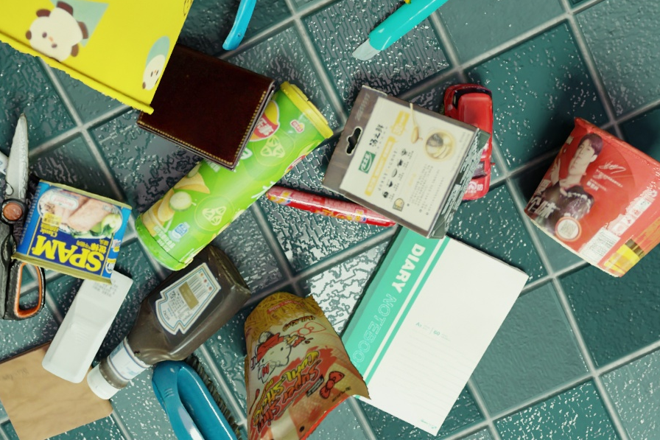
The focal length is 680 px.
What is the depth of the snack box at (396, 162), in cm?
67.0
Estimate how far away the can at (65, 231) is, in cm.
68.4
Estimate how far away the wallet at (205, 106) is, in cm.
66.2
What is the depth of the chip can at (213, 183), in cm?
68.2
